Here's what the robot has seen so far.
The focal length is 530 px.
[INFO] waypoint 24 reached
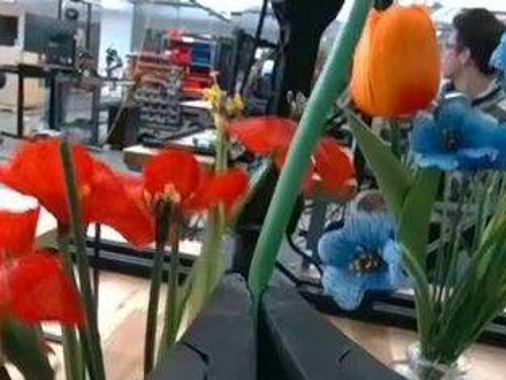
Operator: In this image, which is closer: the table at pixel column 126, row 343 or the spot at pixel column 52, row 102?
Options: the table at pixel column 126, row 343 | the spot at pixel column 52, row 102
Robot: the table at pixel column 126, row 343
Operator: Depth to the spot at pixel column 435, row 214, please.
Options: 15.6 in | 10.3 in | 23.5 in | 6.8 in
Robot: 10.3 in
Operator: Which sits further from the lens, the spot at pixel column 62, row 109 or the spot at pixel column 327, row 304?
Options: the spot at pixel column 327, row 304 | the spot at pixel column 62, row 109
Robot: the spot at pixel column 62, row 109
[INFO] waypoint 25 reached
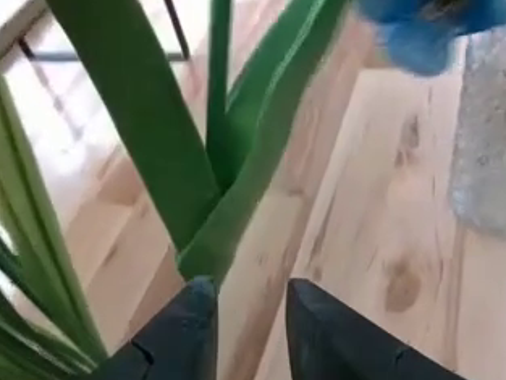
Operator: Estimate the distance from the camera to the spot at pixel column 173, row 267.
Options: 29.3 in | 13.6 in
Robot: 13.6 in
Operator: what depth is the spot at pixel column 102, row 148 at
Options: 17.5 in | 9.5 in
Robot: 17.5 in
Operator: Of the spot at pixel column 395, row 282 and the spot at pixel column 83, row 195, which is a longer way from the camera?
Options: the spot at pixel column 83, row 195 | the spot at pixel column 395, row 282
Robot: the spot at pixel column 83, row 195
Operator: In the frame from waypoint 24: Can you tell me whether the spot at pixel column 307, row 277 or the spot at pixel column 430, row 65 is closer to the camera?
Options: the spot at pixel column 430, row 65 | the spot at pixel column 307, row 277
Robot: the spot at pixel column 430, row 65
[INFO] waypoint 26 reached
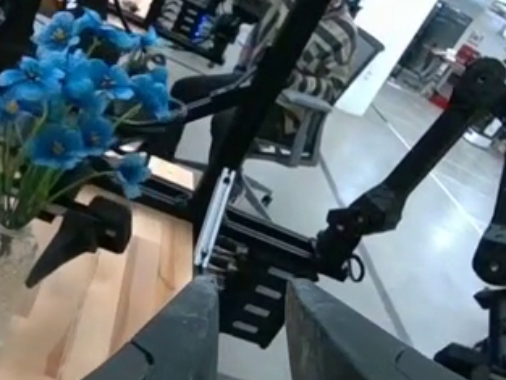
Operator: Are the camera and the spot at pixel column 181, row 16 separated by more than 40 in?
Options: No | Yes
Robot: Yes
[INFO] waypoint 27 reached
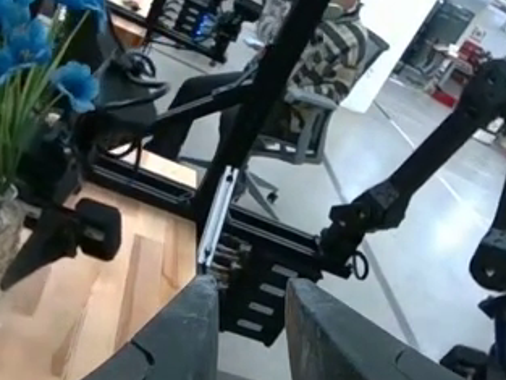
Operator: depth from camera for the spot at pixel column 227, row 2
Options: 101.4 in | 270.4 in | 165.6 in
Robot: 101.4 in
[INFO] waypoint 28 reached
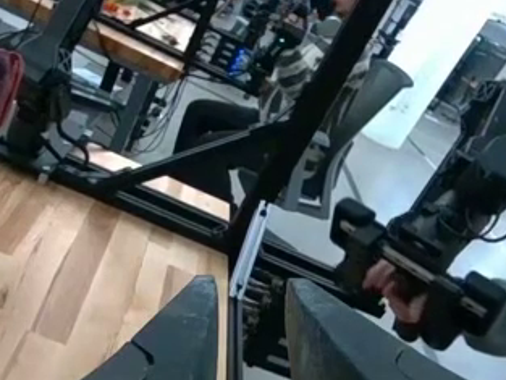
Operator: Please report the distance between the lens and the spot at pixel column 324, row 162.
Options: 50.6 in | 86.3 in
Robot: 86.3 in
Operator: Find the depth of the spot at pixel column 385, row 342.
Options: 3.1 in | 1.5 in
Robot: 3.1 in
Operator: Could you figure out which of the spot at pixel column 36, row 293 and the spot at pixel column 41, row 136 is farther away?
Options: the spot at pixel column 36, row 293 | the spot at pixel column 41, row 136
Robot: the spot at pixel column 41, row 136
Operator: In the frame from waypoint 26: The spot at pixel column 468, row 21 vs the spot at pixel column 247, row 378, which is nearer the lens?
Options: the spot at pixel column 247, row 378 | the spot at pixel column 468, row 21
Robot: the spot at pixel column 247, row 378
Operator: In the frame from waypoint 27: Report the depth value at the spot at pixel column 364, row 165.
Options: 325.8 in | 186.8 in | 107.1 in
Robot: 186.8 in
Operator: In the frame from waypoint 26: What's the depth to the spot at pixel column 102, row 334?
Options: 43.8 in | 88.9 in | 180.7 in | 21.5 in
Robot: 21.5 in
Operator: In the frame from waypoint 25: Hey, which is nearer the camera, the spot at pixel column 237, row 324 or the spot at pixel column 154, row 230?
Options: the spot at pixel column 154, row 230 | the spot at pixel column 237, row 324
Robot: the spot at pixel column 237, row 324
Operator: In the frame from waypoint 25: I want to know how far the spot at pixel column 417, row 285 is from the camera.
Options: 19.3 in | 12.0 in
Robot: 12.0 in
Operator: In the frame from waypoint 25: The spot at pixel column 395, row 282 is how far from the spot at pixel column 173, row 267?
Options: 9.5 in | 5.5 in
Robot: 5.5 in
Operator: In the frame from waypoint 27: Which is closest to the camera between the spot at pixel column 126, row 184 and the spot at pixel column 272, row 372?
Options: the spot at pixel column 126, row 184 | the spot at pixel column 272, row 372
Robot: the spot at pixel column 126, row 184
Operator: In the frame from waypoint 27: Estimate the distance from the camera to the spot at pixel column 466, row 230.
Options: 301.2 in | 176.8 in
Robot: 176.8 in
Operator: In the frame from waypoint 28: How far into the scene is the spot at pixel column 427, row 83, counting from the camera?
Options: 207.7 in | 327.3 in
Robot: 207.7 in
